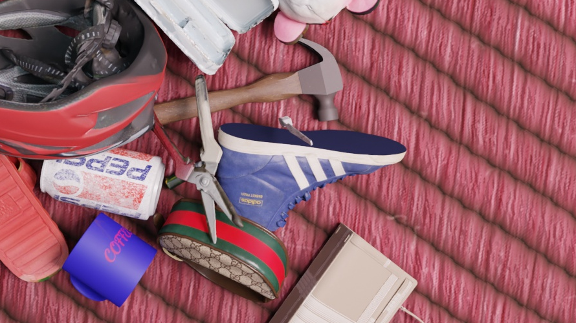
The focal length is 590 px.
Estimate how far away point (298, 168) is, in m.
0.669
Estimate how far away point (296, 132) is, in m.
0.633
